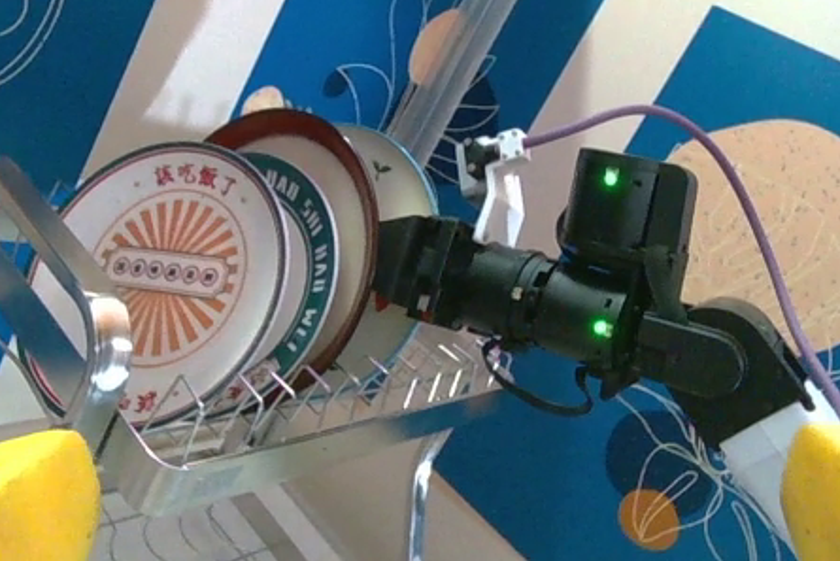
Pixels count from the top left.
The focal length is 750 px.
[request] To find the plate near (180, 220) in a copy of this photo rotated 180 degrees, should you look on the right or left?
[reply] Right
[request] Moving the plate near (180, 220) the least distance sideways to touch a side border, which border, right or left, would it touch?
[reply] Left
